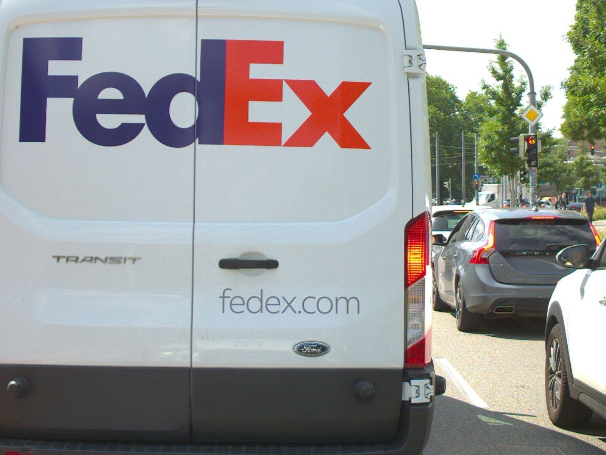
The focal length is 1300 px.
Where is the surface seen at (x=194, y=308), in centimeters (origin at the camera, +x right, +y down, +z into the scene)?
(-43, 32, 516)

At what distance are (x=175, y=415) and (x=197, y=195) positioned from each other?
0.87m

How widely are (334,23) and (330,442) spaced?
165cm

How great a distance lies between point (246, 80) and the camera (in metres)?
5.19

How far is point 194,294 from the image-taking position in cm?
517

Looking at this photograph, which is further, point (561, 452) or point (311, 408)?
point (561, 452)

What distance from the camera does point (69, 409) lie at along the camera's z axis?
5092mm

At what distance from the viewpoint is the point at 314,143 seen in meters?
5.19

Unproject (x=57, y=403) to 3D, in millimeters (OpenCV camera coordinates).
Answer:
(-976, 694, 5153)

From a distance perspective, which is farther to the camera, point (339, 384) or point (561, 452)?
point (561, 452)

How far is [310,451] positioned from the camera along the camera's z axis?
16.7 feet

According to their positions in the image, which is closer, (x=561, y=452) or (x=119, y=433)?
(x=119, y=433)

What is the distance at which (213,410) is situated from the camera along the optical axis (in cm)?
510

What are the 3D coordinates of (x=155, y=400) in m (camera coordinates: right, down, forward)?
(-0.58, 0.68, 5.14)

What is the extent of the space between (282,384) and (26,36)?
68.3 inches

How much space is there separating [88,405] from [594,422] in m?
4.53

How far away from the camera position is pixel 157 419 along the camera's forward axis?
206 inches

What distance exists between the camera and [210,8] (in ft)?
17.1

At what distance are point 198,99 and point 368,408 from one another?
54.9 inches

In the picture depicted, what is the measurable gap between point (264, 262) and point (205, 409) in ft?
2.02

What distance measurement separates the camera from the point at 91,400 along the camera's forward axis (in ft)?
17.1
